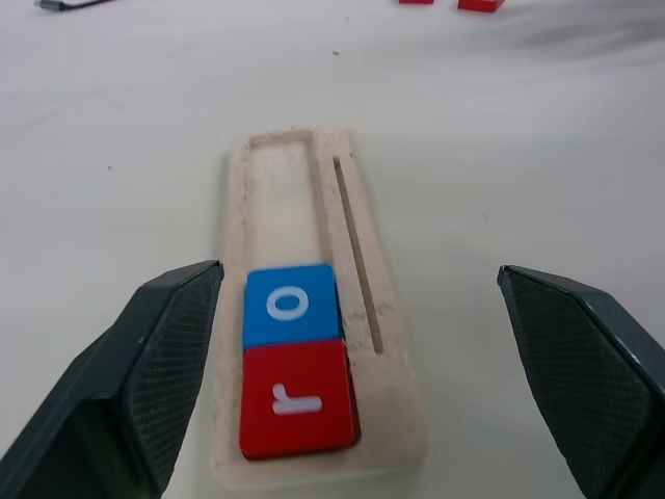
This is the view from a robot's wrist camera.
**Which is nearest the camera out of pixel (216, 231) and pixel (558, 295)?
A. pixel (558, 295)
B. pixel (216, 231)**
A

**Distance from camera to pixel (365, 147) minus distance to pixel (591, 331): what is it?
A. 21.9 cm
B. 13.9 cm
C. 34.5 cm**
B

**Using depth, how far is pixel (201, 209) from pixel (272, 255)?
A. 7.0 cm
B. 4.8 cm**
B

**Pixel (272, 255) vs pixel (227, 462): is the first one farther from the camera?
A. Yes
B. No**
A

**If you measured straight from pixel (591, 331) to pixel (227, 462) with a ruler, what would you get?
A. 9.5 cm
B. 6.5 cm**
A

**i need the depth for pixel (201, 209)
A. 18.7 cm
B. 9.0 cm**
A

